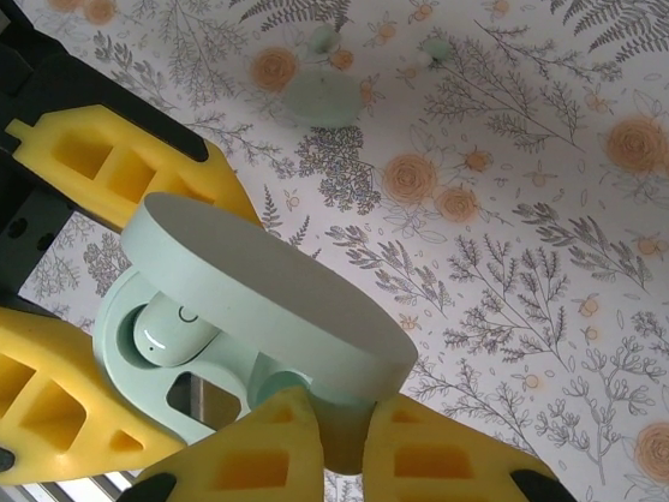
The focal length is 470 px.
**Question:** Can you tell how far pixel (209, 419) is from the camera?
a) 12 mm
b) 50 mm
c) 101 mm
d) 25 mm
**Answer:** c

**Question:** depth from camera for pixel (70, 352)
a) 61 mm
b) 99 mm
**Answer:** b

**Question:** From the camera, how far is pixel (452, 82)?
a) 2379 mm
b) 1282 mm
c) 691 mm
d) 372 mm
**Answer:** d

**Question:** Pick the farther one: pixel (184, 346) or pixel (95, 31).
a) pixel (184, 346)
b) pixel (95, 31)
**Answer:** b

**Question:** Checking: how far is pixel (457, 322) from pixel (209, 419)?
a) 1338 mm
b) 787 mm
c) 272 mm
d) 463 mm
**Answer:** c

**Question:** Of pixel (215, 177) and pixel (457, 322), which is a longer way from the camera?
a) pixel (215, 177)
b) pixel (457, 322)
**Answer:** b

**Question:** Now find how far pixel (215, 177) is from pixel (184, 346).
a) 39 mm
b) 55 mm
c) 28 mm
**Answer:** a

